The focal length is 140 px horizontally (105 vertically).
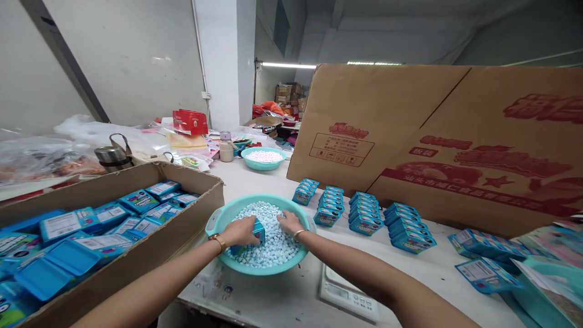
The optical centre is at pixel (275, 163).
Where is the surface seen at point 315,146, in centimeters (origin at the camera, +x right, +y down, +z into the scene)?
(19.2, -10.9, 68.4)

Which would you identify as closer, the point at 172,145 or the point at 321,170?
the point at 321,170

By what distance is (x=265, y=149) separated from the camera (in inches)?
43.98

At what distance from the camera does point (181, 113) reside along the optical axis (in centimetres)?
96.8

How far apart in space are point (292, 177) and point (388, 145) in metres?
0.500

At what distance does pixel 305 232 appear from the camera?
0.368m

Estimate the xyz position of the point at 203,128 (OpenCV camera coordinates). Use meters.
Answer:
(-0.544, -0.351, 1.067)

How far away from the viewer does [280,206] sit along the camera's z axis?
1.858 ft

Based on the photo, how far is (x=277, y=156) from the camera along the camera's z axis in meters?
1.038

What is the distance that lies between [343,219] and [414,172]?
387mm

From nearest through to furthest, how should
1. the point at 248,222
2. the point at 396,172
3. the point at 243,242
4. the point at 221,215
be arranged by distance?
the point at 243,242 < the point at 248,222 < the point at 221,215 < the point at 396,172

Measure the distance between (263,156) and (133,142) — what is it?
2.346 feet

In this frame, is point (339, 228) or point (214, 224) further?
point (339, 228)

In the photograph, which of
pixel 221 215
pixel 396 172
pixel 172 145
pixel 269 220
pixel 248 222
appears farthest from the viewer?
pixel 172 145

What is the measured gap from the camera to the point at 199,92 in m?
1.528

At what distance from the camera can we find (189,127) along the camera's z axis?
0.980 m

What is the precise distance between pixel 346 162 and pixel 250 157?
62.6 cm

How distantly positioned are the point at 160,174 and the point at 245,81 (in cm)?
155.4

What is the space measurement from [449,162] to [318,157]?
1.523ft

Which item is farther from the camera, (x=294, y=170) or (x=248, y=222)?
(x=294, y=170)

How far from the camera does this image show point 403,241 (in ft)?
1.643

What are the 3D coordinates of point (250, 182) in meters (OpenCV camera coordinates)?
(-0.197, 0.189, 1.099)

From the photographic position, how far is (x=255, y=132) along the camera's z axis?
169.8 cm
